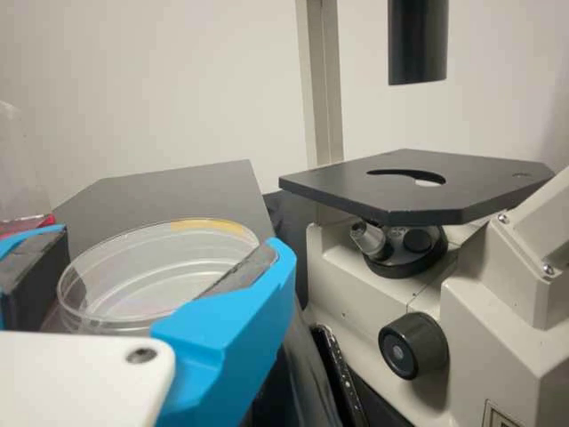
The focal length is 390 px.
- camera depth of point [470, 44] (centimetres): 57.3
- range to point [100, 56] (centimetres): 89.7
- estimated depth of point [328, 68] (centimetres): 40.7
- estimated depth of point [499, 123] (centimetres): 54.9
